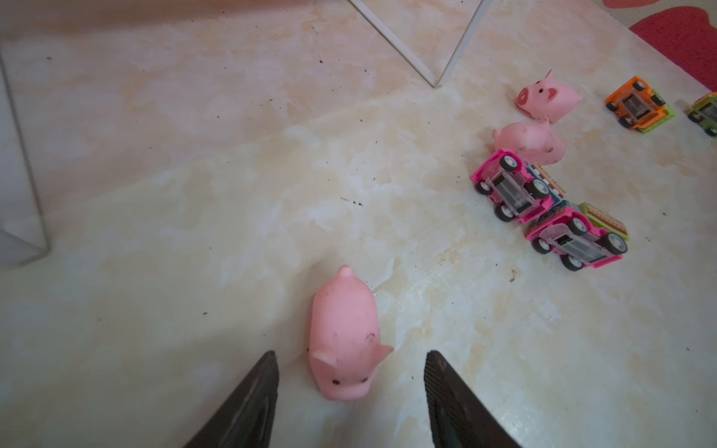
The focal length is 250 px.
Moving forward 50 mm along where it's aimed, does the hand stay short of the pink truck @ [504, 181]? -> Yes
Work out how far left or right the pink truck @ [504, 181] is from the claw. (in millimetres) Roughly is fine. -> 101 mm right
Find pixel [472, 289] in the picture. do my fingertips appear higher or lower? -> Lower
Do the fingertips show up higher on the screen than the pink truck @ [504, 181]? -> No
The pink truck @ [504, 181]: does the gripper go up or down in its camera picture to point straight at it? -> Up
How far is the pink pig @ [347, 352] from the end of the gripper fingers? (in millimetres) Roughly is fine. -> 4 mm
